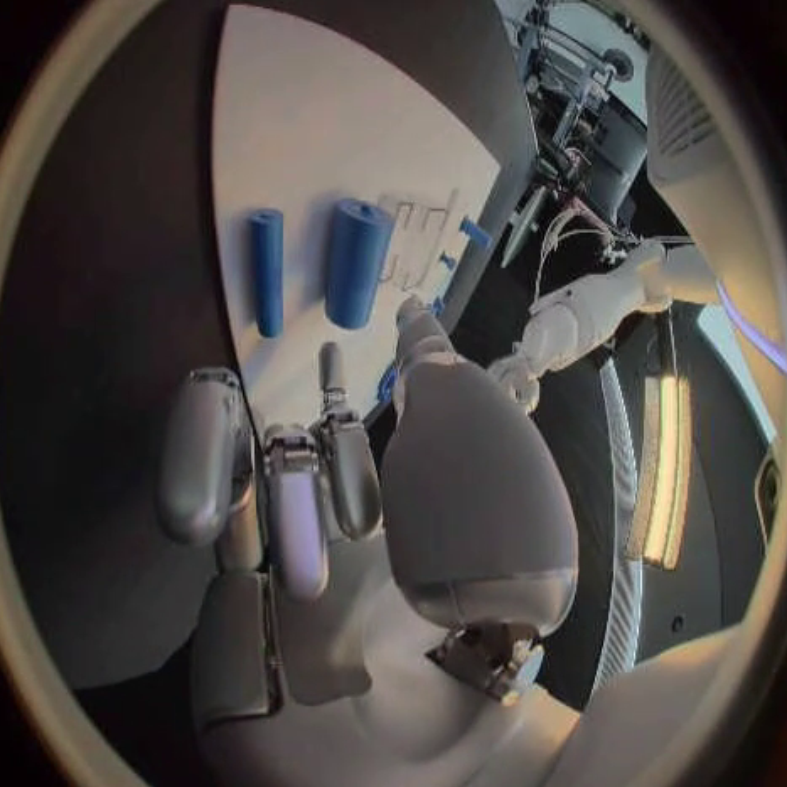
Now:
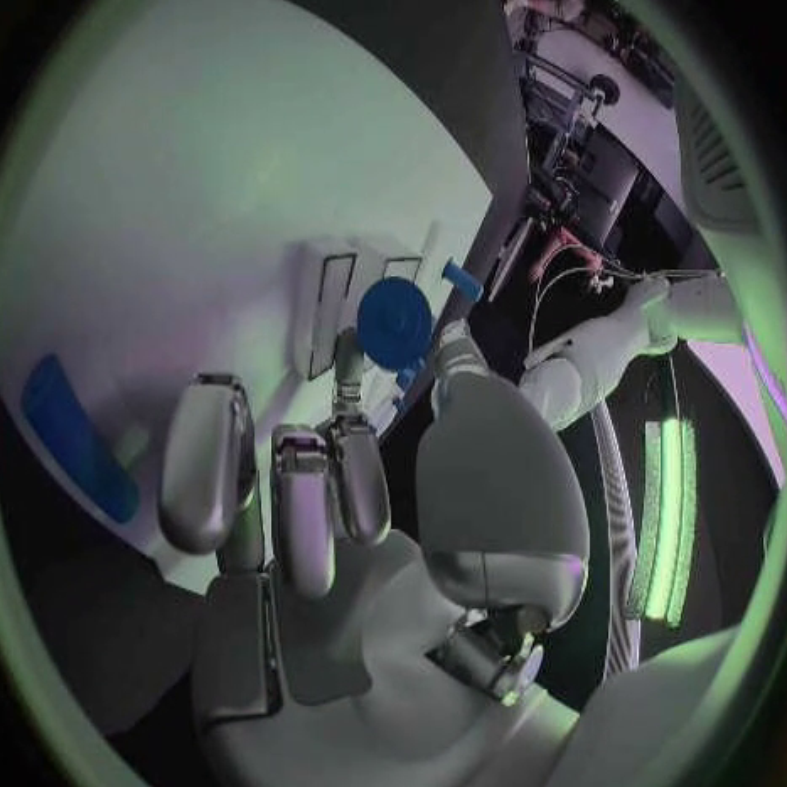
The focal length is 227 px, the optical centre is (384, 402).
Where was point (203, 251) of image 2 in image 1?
[344, 186]
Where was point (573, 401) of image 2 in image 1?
[571, 343]
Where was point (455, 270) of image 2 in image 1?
[471, 225]
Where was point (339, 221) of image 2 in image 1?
[402, 183]
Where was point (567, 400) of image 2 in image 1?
[564, 341]
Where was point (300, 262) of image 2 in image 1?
[382, 204]
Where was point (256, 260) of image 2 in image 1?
[364, 198]
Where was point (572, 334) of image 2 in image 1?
[572, 286]
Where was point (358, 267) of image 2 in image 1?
[413, 210]
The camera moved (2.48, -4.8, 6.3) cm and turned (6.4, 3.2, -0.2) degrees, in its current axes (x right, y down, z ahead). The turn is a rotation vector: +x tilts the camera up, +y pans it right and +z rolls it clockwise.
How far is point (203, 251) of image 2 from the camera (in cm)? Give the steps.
Match in image 1: (344, 186)
Lens distortion: too large to triangulate
Estimated depth ≈ 4.8 cm
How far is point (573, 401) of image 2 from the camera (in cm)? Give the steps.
Match in image 1: (571, 343)
Lens distortion: too large to triangulate
Estimated depth ≈ 26.6 cm
